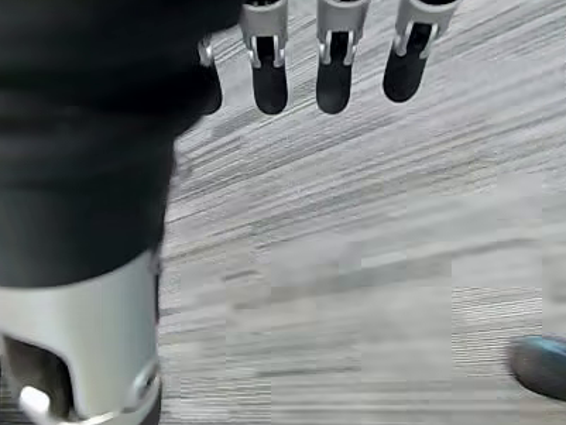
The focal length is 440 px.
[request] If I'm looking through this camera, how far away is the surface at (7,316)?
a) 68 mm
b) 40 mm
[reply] a) 68 mm
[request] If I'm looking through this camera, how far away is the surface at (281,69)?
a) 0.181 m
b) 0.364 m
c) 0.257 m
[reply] a) 0.181 m
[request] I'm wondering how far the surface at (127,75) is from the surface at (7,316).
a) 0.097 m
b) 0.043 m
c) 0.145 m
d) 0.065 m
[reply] b) 0.043 m
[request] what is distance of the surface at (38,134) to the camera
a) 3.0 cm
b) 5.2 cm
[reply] b) 5.2 cm
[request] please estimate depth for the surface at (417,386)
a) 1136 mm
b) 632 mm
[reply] b) 632 mm
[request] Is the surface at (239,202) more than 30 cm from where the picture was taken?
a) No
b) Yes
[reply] b) Yes
